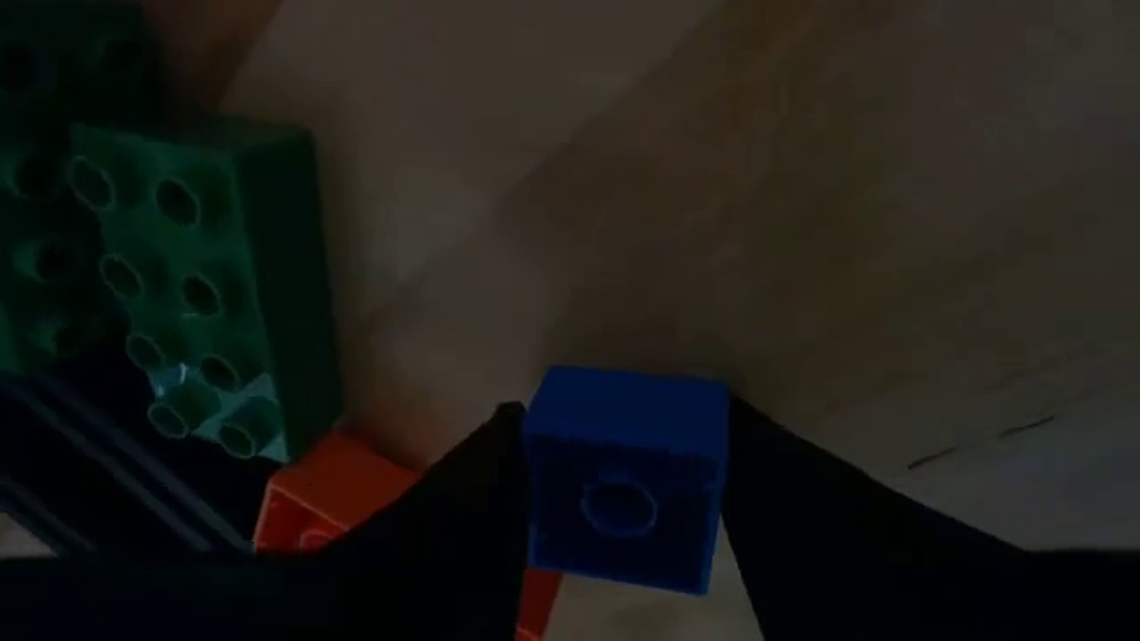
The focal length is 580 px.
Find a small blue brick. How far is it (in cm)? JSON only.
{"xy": [624, 479], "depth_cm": 8.8}
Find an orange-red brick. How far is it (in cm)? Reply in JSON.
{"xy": [330, 519], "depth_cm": 11.4}
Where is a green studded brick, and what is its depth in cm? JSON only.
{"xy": [170, 287], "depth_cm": 10.2}
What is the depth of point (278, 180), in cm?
9.7
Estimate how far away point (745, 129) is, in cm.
8.4
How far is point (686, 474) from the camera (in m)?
0.087
